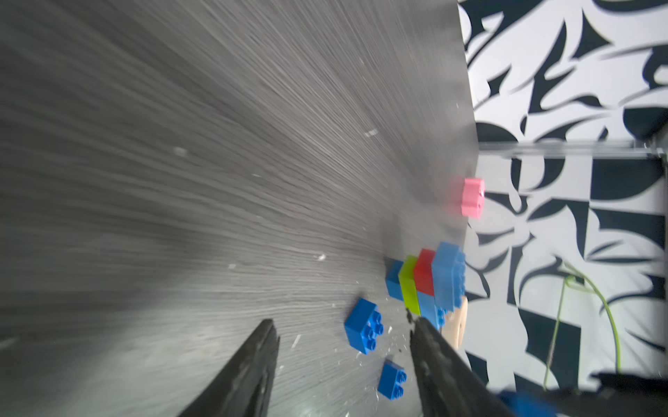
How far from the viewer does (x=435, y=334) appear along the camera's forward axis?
8.2cm

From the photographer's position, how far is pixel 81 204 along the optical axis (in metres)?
0.076

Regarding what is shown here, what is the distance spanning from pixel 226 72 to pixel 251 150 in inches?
1.38

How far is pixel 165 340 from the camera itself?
0.099 m

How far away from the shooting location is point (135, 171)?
0.086 meters

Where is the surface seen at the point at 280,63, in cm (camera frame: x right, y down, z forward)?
(-3.4, -7.2, 13.2)

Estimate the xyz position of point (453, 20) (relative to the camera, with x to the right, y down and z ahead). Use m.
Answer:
(0.196, -0.293, 0.404)

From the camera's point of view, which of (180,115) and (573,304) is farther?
(573,304)

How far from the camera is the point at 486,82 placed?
610 mm

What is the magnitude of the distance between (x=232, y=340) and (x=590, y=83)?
0.829 m

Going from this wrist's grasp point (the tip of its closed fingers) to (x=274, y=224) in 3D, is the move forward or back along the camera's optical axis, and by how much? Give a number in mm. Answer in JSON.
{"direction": "forward", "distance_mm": 44}

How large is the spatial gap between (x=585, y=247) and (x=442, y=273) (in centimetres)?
72.4

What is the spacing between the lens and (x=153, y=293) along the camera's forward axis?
94 mm

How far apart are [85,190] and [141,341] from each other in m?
0.058

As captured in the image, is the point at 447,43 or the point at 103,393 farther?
the point at 447,43

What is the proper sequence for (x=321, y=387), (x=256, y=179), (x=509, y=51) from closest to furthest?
1. (x=256, y=179)
2. (x=321, y=387)
3. (x=509, y=51)

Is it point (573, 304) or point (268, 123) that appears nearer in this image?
point (268, 123)

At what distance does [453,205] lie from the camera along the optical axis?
0.552 meters

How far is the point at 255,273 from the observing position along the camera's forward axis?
13.2cm

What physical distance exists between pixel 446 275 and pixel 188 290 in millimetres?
206

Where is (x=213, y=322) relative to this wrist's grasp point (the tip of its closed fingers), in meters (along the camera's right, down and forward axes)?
(-0.063, 0.006, 0.020)

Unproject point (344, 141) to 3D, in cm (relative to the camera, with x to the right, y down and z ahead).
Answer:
(0.3, -4.4, 18.7)

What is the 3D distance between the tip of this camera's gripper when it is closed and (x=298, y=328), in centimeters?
8.3

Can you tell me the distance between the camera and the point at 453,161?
1.671ft

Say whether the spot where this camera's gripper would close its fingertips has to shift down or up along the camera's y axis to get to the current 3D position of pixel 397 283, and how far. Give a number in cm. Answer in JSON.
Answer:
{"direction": "down", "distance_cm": 4.1}

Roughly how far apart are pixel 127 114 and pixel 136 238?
1.68 inches

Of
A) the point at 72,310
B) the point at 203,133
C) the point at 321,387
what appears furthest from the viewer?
the point at 321,387
